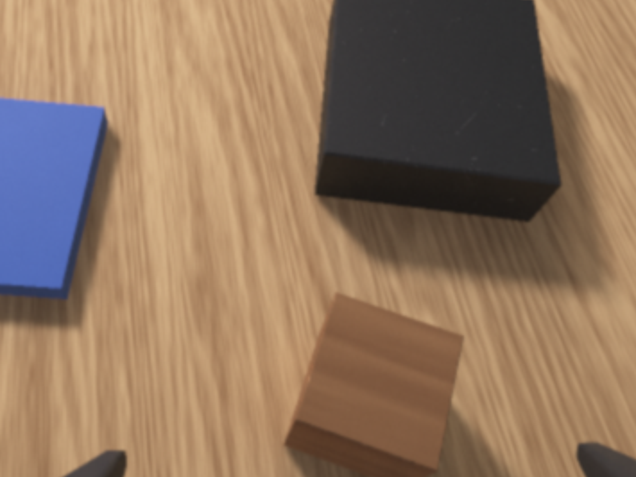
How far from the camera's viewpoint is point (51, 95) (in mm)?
223

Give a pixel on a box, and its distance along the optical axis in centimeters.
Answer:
(436, 101), 21.1 centimeters

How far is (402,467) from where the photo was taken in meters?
0.153

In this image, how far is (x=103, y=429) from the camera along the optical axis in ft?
0.565

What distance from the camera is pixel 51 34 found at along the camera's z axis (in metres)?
0.237

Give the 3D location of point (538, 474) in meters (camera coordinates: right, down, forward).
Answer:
(0.063, 0.068, 0.183)

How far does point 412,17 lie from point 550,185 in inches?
3.15

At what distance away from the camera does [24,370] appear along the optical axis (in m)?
0.177

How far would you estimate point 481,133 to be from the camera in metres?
0.206

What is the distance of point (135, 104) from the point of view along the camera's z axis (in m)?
0.226

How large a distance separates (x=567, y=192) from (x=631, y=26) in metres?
0.102

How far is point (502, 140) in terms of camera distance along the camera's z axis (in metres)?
0.206

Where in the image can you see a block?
[377, 393]

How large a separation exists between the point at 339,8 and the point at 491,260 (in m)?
0.106

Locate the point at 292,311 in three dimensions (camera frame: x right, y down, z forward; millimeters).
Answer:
(-8, 23, 196)
